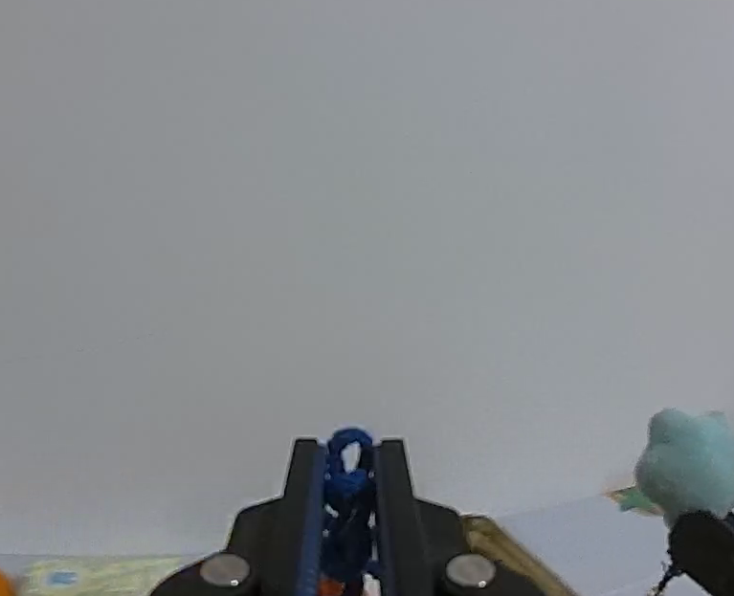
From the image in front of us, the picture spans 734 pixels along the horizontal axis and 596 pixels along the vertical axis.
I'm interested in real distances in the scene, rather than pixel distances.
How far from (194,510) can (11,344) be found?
0.167 meters

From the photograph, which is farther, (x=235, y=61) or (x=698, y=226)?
(x=698, y=226)

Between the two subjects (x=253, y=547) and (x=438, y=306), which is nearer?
(x=253, y=547)

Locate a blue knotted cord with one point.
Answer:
[348,499]

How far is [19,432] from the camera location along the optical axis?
1.023 feet

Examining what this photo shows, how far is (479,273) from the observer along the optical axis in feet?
1.329

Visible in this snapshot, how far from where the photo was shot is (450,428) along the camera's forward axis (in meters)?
0.439

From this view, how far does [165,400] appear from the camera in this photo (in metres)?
0.344

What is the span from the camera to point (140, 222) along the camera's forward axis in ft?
1.009

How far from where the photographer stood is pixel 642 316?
1.611ft

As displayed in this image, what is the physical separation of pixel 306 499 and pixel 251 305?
25.6 centimetres

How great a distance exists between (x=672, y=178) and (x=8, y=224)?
1.618 ft

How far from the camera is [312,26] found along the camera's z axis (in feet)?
1.009

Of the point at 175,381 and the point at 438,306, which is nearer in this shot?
the point at 175,381

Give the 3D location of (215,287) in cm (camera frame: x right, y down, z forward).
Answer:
(-8.8, -0.6, 33.6)

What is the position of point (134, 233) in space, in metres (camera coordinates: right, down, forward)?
(-0.128, -0.036, 0.309)

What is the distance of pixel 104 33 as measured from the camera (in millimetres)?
268

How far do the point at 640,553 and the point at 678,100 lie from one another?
0.393 meters
